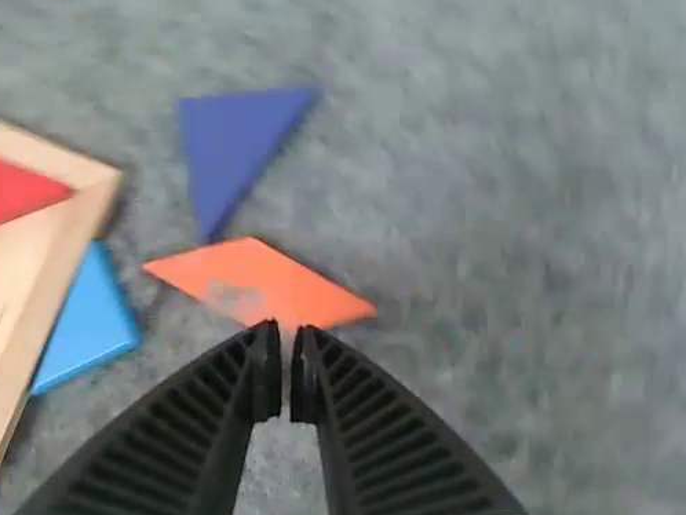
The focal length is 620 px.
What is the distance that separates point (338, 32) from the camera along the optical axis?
0.739ft

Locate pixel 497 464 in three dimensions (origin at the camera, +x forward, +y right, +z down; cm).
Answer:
(21.3, 5.2, 7.0)

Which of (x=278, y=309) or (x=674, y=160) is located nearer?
(x=278, y=309)

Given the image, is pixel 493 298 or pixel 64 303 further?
pixel 493 298

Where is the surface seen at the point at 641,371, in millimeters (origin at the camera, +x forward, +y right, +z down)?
(229, 107, 41)

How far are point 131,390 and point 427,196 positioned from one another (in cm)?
11.9

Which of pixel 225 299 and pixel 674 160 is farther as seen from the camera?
pixel 674 160

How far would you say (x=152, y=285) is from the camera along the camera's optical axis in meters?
0.197

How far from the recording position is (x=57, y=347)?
18.2cm

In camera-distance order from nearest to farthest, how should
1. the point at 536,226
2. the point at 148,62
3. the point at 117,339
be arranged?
1. the point at 117,339
2. the point at 148,62
3. the point at 536,226

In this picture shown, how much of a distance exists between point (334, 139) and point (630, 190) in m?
0.116

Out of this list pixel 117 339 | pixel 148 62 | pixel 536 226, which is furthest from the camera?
pixel 536 226

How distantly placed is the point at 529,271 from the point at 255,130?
11.0 centimetres

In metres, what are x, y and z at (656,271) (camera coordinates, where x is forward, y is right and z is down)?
(0.237, 0.117, 0.005)

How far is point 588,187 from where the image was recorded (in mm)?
237

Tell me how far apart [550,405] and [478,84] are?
0.119 metres

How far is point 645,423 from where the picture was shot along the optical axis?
0.741 feet

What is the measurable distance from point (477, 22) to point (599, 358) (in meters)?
0.133

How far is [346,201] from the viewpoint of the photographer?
216 mm

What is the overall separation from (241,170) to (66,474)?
0.419 ft

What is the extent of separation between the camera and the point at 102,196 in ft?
0.625

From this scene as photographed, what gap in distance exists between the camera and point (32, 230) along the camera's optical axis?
191 mm

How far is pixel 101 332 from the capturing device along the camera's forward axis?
18.4cm
